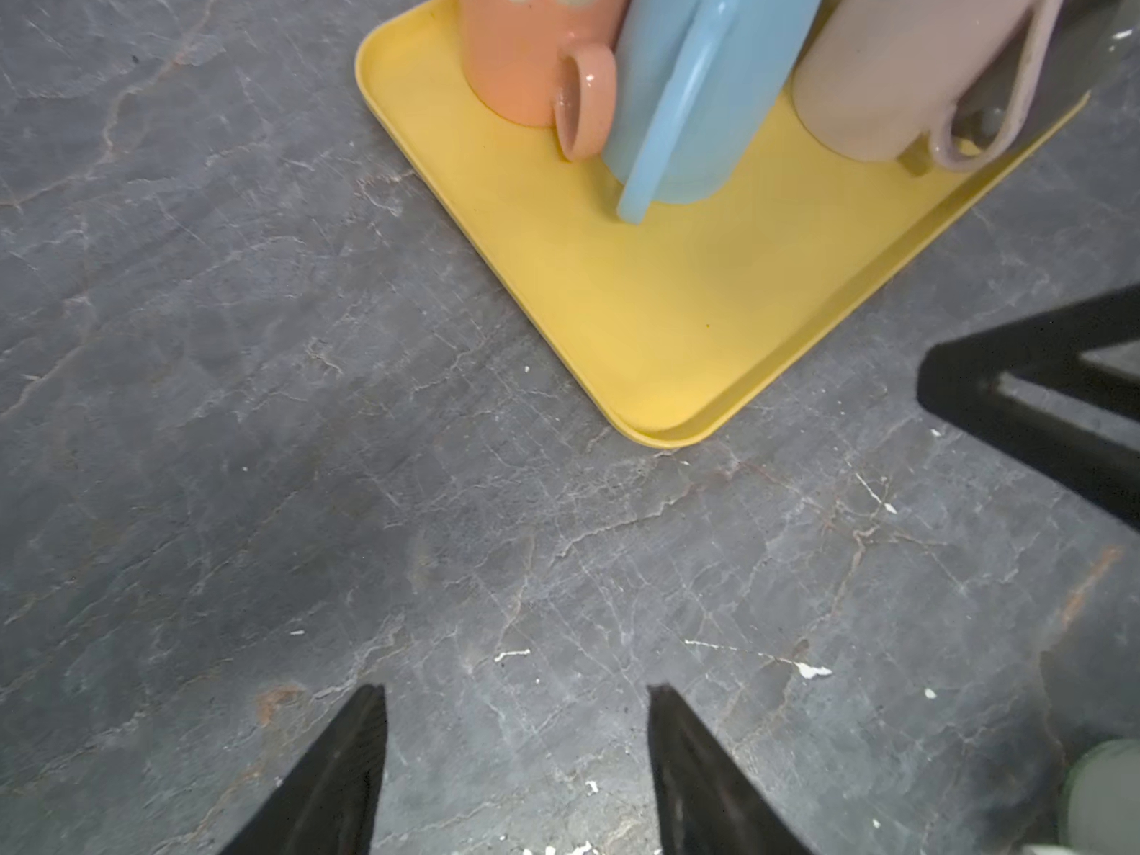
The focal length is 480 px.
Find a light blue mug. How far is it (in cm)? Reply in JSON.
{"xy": [706, 55], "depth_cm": 18.7}
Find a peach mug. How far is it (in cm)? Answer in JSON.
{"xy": [538, 37], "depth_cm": 22.3}
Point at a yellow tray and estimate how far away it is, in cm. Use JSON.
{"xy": [677, 310], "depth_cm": 25.1}
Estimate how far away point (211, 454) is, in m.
0.22
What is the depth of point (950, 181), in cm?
28.2
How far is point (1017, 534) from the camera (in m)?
0.24
